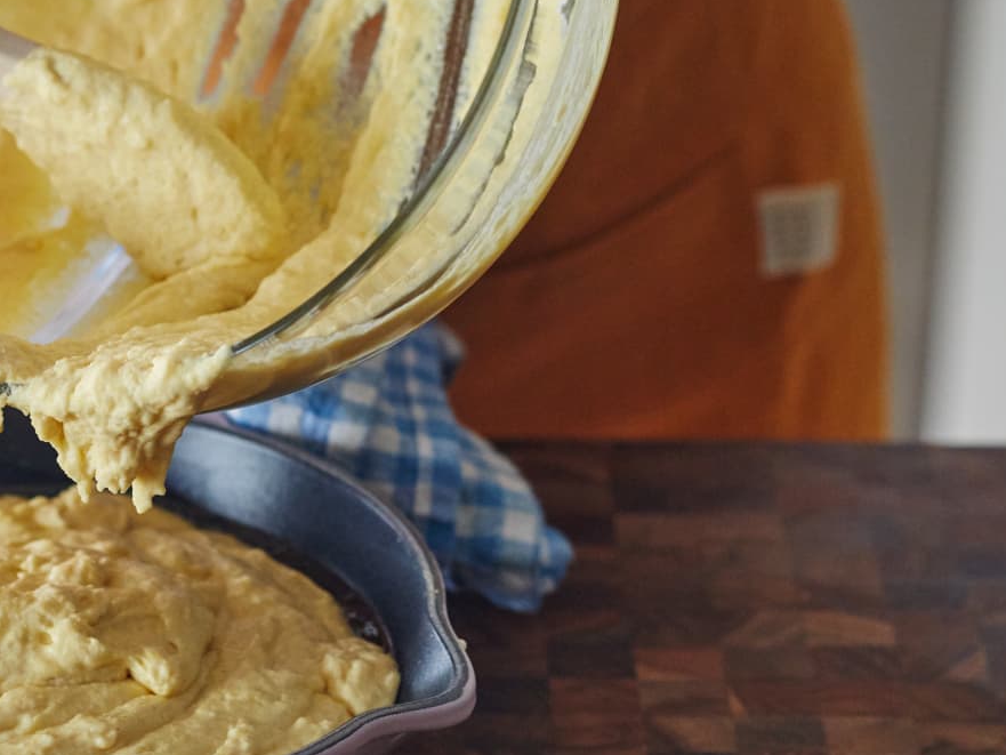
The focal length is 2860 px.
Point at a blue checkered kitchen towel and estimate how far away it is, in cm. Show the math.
Pixel: (427, 467)
Opposite edges: (324, 382), (557, 584)
Apparent span = sqrt((557 - 324)^2 + (584 - 382)^2) = 308 px
Actual span: about 10.6 cm
Distance = focal length * actual span / apparent span = 2860 * 10.6 / 308 = 98.4 cm
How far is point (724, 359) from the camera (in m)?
1.279
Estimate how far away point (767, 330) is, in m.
1.281
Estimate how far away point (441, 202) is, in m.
0.804
